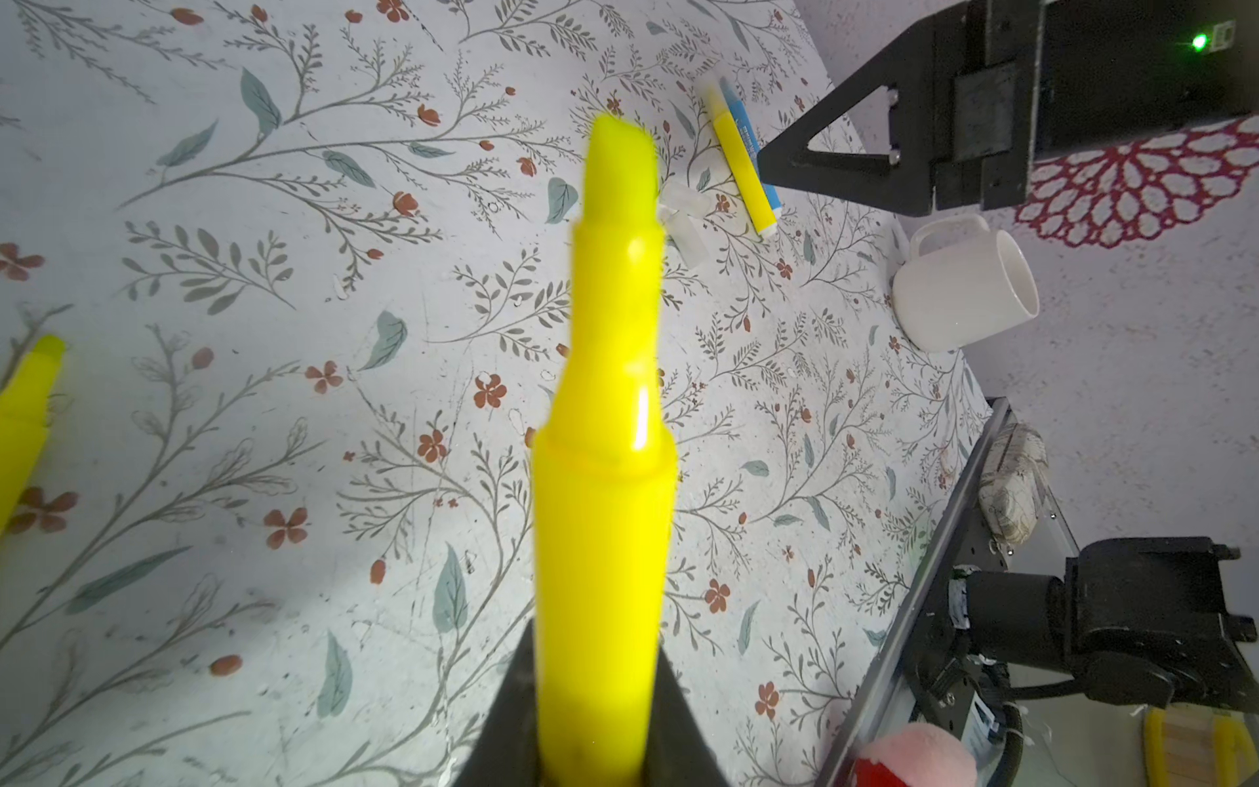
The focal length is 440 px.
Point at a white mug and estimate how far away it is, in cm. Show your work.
Position in the image: (964, 290)
Edges: (893, 304), (1023, 255)
Span in pixels = sqrt((1023 - 893)^2 + (304 - 255)^2) = 139 px
True span ≈ 13.2 cm
Distance = focal length * true span / span in pixels = 440 * 13.2 / 139 = 41.8 cm
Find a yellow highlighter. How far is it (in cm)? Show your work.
Position in the image: (605, 452)
Edges: (533, 450), (676, 450)
Span in pixels = 676 - 533 = 143 px
True span ≈ 1.6 cm
Distance = focal length * true span / span in pixels = 440 * 1.6 / 143 = 4.9 cm
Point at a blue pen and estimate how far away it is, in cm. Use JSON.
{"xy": [728, 91], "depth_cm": 35.3}
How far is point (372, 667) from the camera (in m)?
0.159
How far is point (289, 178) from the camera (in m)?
0.184
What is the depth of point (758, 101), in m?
0.388
